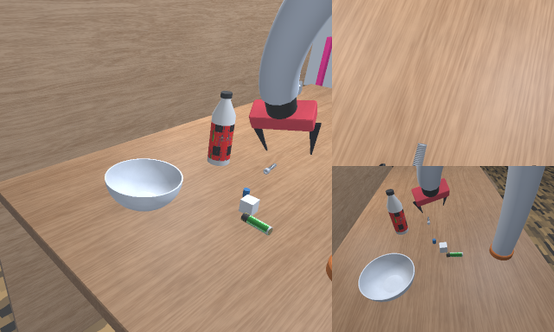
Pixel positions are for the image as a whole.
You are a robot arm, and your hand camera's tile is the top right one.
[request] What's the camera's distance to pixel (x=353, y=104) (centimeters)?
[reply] 19.9 centimeters
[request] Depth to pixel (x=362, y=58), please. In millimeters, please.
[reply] 210 millimeters
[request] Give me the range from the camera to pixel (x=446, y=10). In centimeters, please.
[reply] 23.2 centimeters
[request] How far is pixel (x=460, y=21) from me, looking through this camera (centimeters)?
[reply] 23.0 centimeters
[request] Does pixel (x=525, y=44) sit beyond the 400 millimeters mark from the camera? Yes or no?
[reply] no
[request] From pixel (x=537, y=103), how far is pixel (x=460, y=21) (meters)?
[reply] 0.135 meters
